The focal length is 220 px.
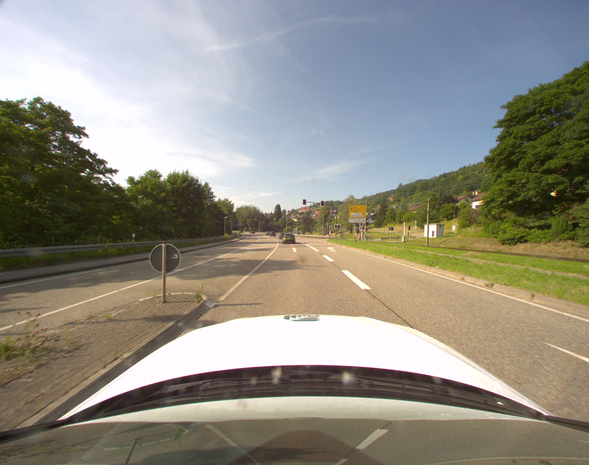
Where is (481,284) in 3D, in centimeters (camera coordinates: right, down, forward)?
(515, 149, 619)

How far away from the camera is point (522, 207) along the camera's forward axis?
2903 centimetres

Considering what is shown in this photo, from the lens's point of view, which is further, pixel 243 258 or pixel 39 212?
pixel 39 212

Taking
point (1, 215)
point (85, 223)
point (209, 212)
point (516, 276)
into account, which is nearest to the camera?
point (516, 276)

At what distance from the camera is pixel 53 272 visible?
8.69 meters

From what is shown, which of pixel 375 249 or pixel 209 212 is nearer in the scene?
pixel 375 249

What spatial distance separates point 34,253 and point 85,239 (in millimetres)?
5706

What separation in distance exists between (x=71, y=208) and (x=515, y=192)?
41.7m

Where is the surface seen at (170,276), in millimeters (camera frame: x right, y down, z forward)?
(-4567, 1598, 7886)

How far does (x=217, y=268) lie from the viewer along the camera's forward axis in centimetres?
942

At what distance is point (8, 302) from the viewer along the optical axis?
16.7 feet

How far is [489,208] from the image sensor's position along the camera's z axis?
94.1 feet

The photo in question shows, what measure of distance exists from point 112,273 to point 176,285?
177 inches

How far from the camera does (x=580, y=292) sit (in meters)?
4.46

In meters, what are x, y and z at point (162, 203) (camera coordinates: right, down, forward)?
(-15.60, -3.13, 25.23)

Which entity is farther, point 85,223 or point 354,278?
point 85,223

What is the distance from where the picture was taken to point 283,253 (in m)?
16.1

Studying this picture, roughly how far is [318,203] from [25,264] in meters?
30.7

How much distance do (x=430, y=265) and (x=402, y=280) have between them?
293 cm

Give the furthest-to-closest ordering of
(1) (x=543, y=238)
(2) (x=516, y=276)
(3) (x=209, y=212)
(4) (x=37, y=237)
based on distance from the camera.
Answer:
(3) (x=209, y=212) > (1) (x=543, y=238) > (4) (x=37, y=237) > (2) (x=516, y=276)

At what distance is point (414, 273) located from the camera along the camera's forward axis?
26.0 ft

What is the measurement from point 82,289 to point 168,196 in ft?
74.4

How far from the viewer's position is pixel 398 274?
25.6 ft
